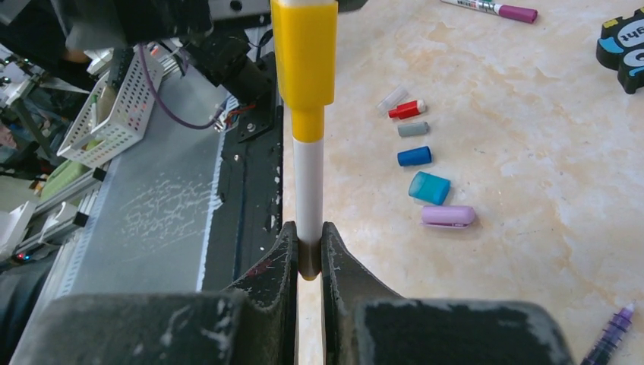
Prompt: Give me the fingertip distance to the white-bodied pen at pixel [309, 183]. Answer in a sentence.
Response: The separation between the fingertips and the white-bodied pen at pixel [309, 183] measures 1.9 inches.

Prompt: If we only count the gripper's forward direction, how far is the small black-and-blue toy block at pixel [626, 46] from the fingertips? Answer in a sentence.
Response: Along the gripper's pointing direction, the small black-and-blue toy block at pixel [626, 46] lies ahead of the fingertips by 6.8 inches.

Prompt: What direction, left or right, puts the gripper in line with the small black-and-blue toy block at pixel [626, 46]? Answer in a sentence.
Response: With the gripper as reference, the small black-and-blue toy block at pixel [626, 46] sits to the right.

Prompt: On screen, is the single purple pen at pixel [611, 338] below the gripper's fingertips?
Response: Yes.

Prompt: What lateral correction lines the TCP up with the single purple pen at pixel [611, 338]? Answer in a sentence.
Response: The off-center distance of the single purple pen at pixel [611, 338] from the gripper centerline is 7.0 inches right.

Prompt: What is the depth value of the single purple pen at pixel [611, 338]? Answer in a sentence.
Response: Along the camera's viewing axis, the single purple pen at pixel [611, 338] is 7.7 inches out.

